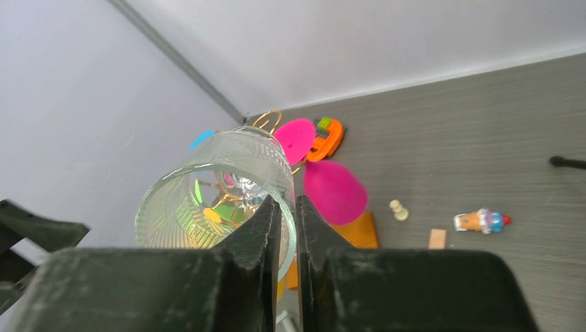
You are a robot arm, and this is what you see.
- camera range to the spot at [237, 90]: 1059 millimeters.
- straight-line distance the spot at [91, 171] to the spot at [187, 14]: 501 millimeters.
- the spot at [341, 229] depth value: 640 millimeters.
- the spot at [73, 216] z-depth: 754 millimeters.
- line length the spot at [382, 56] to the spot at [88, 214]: 867 millimeters.
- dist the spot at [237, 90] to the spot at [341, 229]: 658 millimeters.
